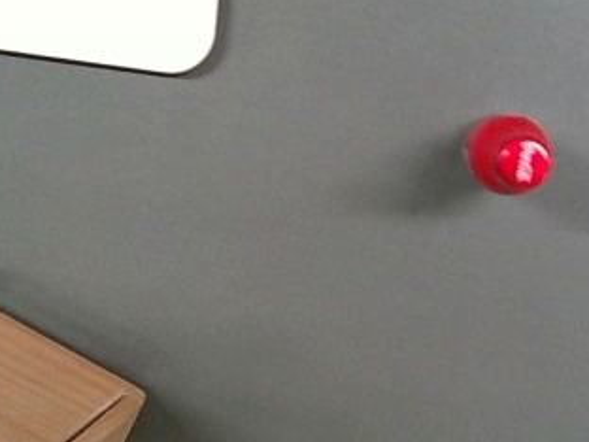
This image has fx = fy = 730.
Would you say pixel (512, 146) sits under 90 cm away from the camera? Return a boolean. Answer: true
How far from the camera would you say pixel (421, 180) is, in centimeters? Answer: About 57.3 cm from the camera.
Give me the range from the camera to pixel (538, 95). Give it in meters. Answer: Somewhere near 0.548 m.
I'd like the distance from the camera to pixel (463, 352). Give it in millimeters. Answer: 586 mm, roughly.
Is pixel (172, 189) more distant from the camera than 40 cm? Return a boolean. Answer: true
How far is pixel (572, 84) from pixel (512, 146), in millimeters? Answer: Approximately 198 mm.
